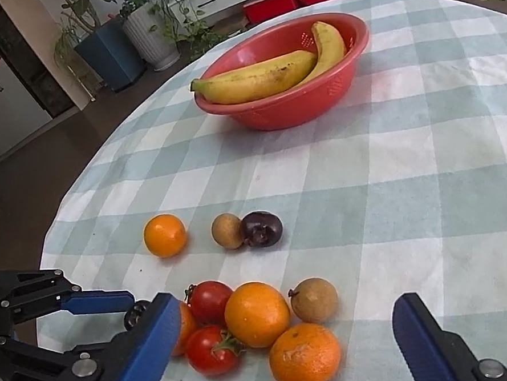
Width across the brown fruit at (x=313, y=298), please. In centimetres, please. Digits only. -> 2.7
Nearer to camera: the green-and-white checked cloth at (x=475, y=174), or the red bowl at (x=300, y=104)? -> green-and-white checked cloth
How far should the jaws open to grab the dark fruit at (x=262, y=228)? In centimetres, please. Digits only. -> 3.0
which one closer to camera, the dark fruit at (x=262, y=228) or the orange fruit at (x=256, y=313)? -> orange fruit
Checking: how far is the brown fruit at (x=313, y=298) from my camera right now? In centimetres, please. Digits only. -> 18.9
